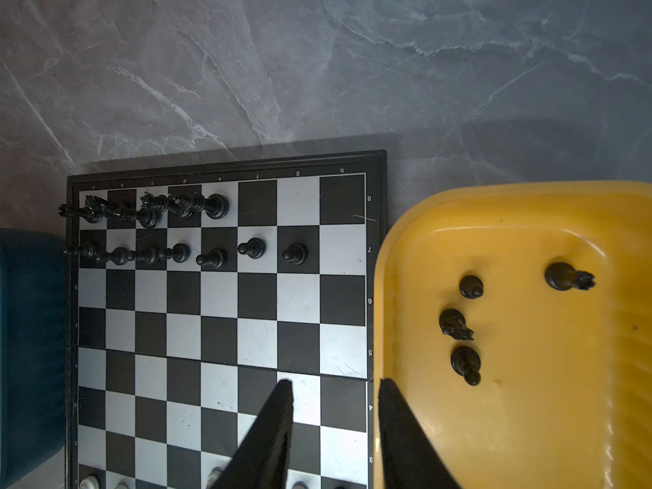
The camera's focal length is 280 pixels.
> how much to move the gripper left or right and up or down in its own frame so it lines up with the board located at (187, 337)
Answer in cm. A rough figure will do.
Left by 13cm; down by 9cm
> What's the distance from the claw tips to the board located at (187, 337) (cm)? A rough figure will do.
19cm
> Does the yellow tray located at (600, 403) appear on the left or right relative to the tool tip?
Right
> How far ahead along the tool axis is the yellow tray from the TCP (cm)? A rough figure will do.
5cm
